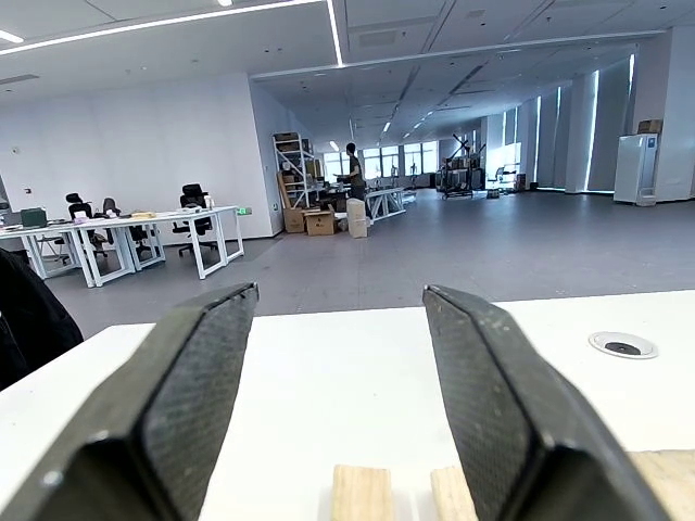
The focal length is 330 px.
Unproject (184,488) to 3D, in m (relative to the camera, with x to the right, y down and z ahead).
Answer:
(-0.029, 0.038, 0.059)

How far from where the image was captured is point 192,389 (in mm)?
63

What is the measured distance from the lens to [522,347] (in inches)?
2.43

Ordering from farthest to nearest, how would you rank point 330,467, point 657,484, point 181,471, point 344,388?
point 344,388 → point 330,467 → point 657,484 → point 181,471

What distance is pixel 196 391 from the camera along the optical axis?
64mm

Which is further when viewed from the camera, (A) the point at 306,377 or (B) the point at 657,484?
(A) the point at 306,377

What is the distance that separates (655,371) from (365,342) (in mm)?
281

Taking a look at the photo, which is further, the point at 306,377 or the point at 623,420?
the point at 306,377

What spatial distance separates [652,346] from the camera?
34.0cm

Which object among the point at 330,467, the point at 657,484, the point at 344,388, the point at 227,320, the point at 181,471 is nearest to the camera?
the point at 181,471

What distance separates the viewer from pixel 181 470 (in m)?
0.059

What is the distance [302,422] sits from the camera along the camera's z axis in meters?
0.283

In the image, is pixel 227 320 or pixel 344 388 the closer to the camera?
pixel 227 320

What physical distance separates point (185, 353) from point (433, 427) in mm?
250

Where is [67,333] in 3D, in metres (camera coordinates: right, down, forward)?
(-0.574, 0.114, 0.675)

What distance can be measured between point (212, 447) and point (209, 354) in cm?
2.0

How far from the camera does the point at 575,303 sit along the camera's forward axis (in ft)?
1.481

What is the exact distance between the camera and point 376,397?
12.03 inches

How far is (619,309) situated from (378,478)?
16.02 inches

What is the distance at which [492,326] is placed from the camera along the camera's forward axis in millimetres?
67

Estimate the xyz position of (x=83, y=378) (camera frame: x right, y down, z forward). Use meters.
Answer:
(-0.313, 0.119, 0.390)

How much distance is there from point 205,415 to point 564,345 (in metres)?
0.395

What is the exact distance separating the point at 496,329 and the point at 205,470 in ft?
0.216
